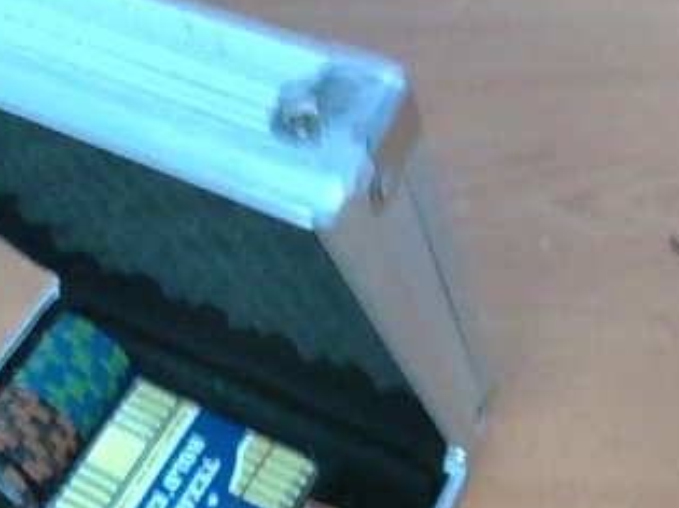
Q: Is the gap between the camera and pixel (382, 168) smaller than 30 cm? (yes/no)
A: Yes.
Q: What distance separates pixel (382, 168) from pixel (42, 41), in cm? Digits only.
A: 6.9
Q: I need to know if pixel (149, 397) is closer than 77 cm to the camera. (yes/no)
A: Yes.
Q: Please tell me the depth of pixel (604, 233) as seen from the camera. Give it in cm. Digits only.
A: 40.3
